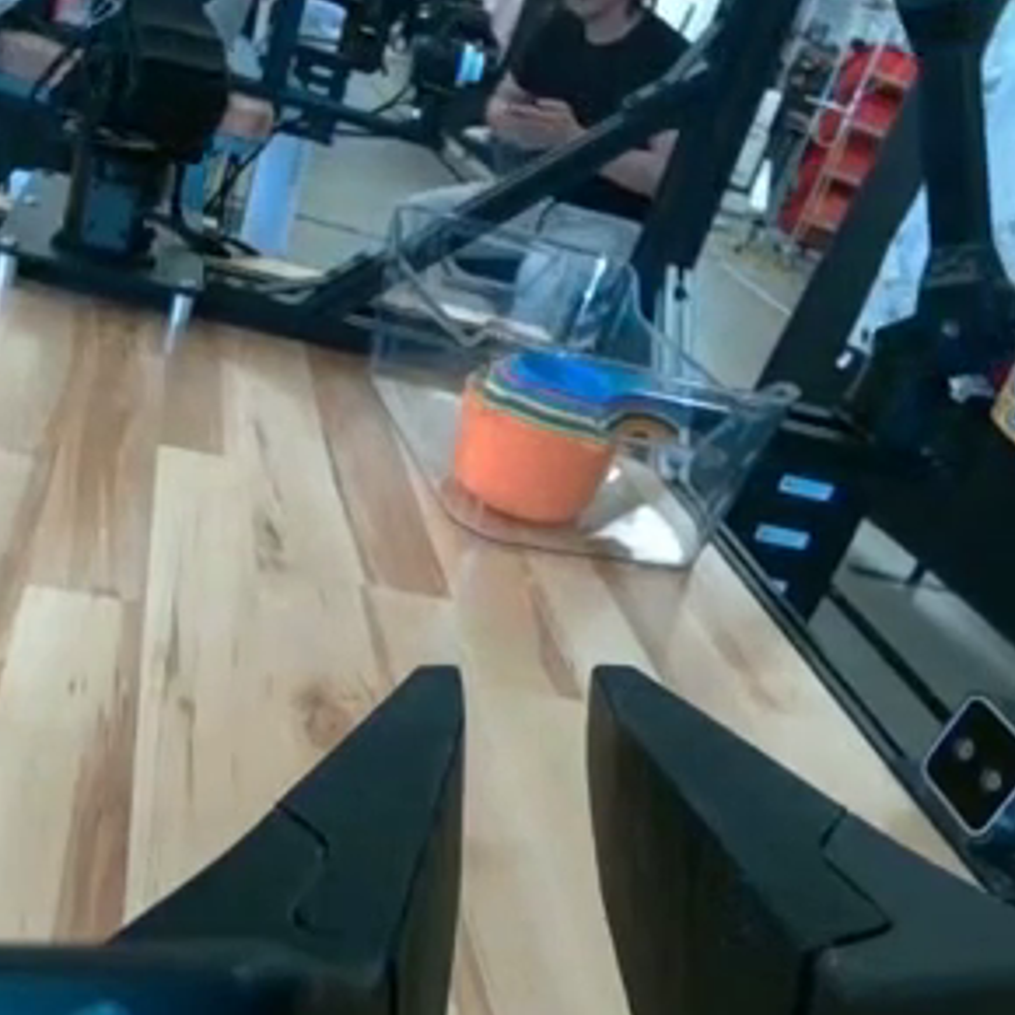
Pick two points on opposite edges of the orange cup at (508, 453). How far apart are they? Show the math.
Actual size ≈ 7.4 cm
Endpoints: (460, 431), (592, 493)
Size in pixels = √((592 - 460)² + (493 - 431)²) = 146 px
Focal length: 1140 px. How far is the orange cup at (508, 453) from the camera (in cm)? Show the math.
Depth = focal length × actual size / size in pixels = 1140 × 7.4 / 146 = 57.8 cm
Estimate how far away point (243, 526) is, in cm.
50.5
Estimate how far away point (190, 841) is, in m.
0.33
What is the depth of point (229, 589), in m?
0.45
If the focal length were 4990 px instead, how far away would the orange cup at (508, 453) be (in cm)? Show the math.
Depth = focal length × actual size / size in pixels = 4990 × 7.4 / 146 = 252.9 cm
